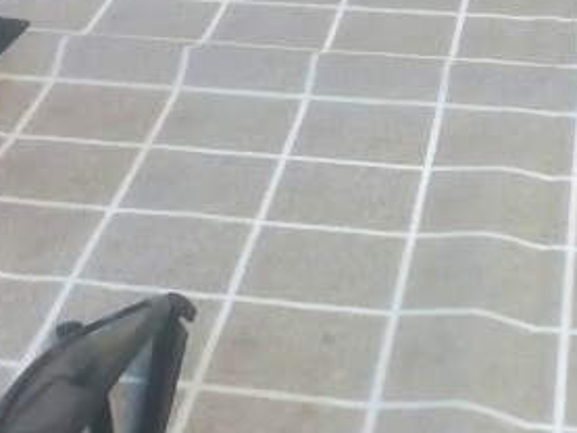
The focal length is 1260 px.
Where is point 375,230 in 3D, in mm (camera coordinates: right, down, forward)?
(27, 4, 397)

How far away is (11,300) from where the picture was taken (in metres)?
0.375

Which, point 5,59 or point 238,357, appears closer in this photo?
point 238,357

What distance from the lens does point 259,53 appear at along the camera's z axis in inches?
19.44

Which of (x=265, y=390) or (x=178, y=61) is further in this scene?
(x=178, y=61)

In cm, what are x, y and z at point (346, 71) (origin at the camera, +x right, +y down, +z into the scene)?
(2.2, -5.4, 47.9)

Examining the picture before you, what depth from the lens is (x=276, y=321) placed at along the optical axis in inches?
14.28

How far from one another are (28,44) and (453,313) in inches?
8.94

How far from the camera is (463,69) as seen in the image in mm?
477

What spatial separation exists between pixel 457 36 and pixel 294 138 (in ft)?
0.308

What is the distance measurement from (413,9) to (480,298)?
185mm

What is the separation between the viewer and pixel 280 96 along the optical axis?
0.467 metres

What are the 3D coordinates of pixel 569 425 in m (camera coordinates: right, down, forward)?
(0.073, 0.054, 0.324)

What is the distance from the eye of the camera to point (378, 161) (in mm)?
429

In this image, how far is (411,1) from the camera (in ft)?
1.722

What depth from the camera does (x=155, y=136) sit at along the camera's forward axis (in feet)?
1.469

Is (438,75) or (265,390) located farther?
(438,75)

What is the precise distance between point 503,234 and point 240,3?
0.186m

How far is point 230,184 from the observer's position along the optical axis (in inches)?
16.60

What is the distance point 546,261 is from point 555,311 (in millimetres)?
24

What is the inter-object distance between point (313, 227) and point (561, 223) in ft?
0.254
